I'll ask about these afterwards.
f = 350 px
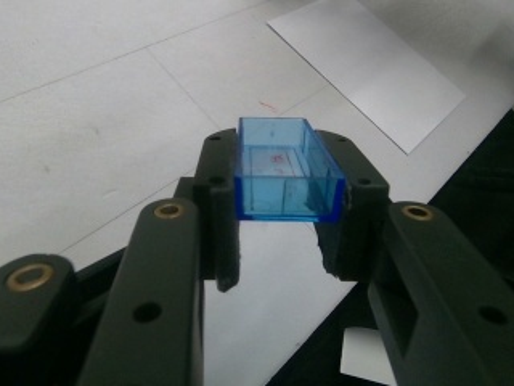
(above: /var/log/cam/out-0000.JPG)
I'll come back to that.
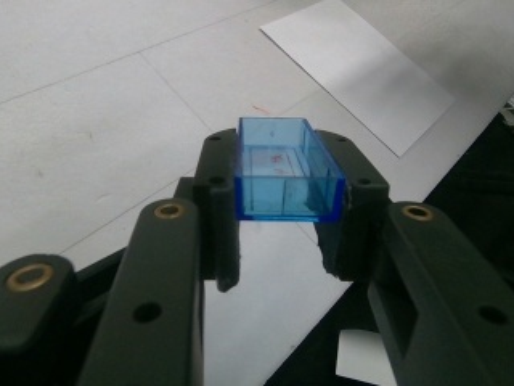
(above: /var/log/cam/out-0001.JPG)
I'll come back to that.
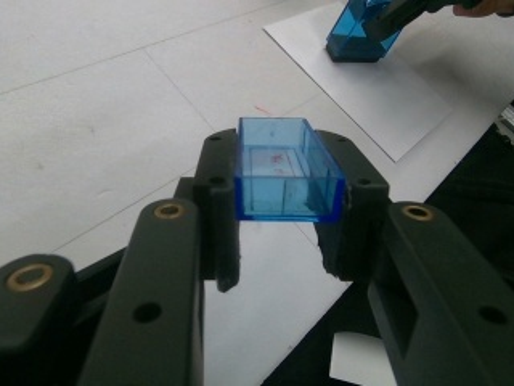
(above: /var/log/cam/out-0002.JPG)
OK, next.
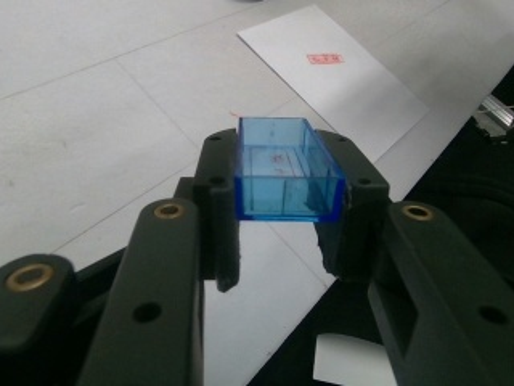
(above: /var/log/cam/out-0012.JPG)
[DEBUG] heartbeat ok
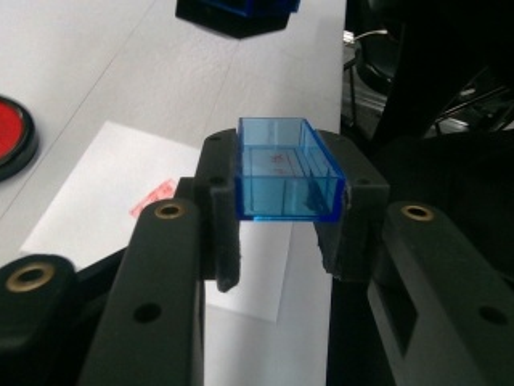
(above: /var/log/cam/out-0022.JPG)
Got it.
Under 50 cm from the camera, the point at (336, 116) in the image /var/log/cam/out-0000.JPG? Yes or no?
yes

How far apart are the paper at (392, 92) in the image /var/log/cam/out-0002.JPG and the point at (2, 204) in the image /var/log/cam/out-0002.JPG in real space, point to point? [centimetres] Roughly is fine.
28 cm

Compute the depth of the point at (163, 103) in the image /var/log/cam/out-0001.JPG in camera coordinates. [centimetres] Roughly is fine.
22 cm

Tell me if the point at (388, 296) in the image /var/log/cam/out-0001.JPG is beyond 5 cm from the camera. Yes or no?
yes

